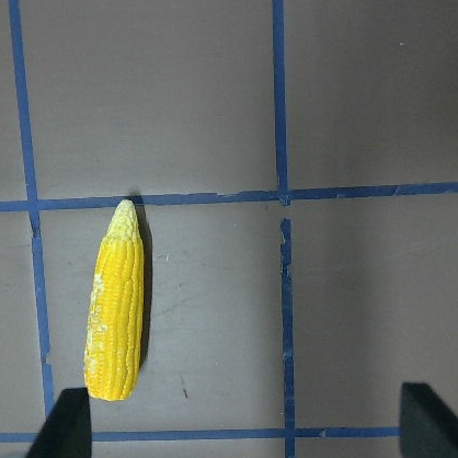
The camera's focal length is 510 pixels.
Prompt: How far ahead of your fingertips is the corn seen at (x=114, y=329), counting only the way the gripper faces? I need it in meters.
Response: roughly 0.28 m

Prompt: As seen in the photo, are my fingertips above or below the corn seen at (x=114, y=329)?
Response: below

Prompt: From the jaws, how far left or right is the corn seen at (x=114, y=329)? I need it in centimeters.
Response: left: 9 cm

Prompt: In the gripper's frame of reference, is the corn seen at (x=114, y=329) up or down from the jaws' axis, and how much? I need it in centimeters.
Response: down: 8 cm

